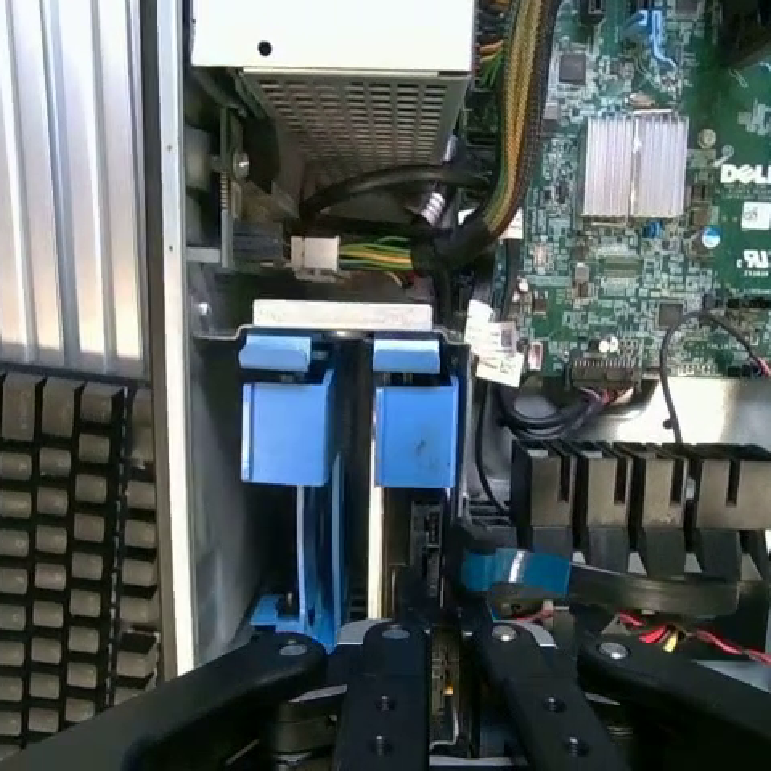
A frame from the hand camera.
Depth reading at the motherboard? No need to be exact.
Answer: 28 centimeters.
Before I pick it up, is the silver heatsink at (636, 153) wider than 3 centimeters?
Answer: Yes.
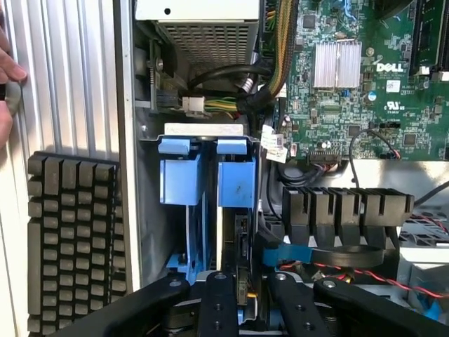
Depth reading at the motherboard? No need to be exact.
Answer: 27 centimeters.
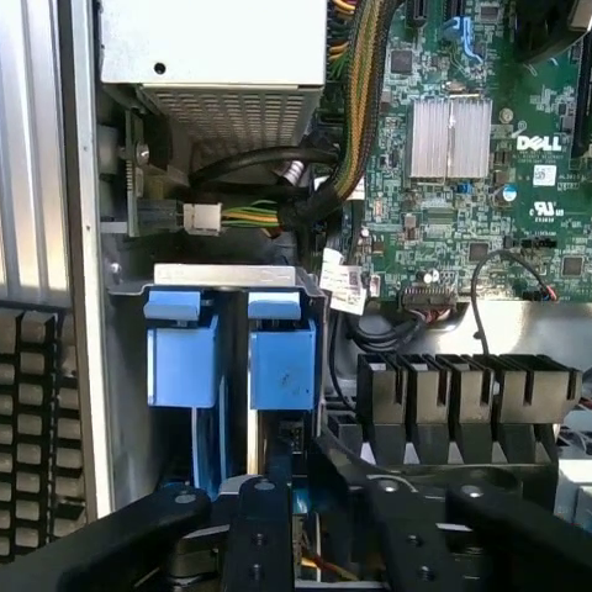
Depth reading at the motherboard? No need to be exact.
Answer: 29 centimeters.
